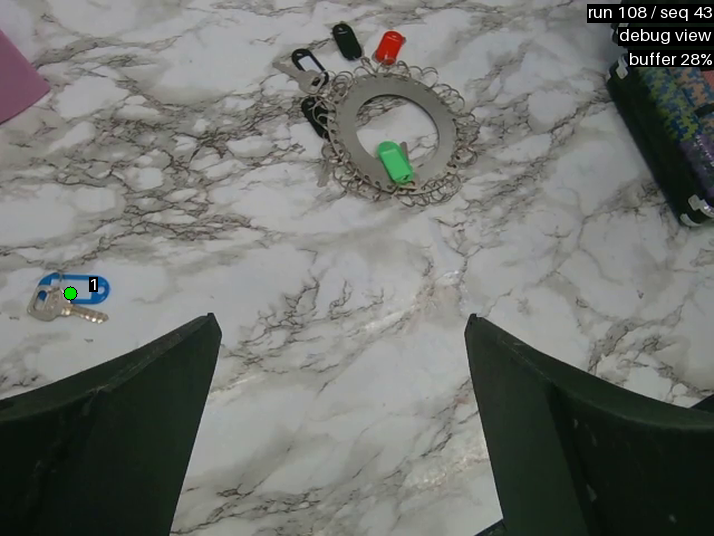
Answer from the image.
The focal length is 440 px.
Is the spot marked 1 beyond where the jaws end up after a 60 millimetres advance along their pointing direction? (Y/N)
Y

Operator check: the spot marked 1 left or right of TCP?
Left

